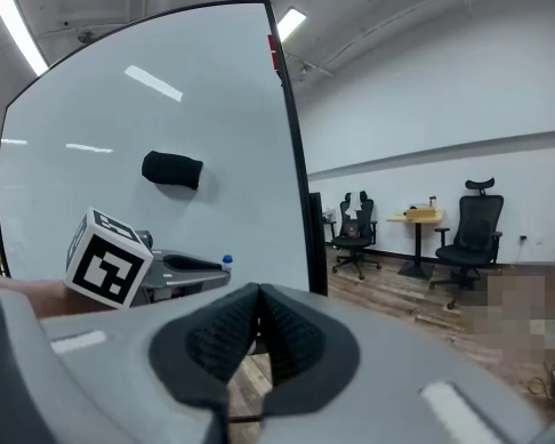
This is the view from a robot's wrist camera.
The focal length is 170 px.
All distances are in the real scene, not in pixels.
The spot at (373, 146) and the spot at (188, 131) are 267 centimetres apart.
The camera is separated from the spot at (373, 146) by 222 centimetres.
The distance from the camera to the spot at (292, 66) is 206 centimetres.
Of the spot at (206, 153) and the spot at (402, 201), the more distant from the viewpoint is the spot at (402, 201).
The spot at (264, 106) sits 31 centimetres from the camera.
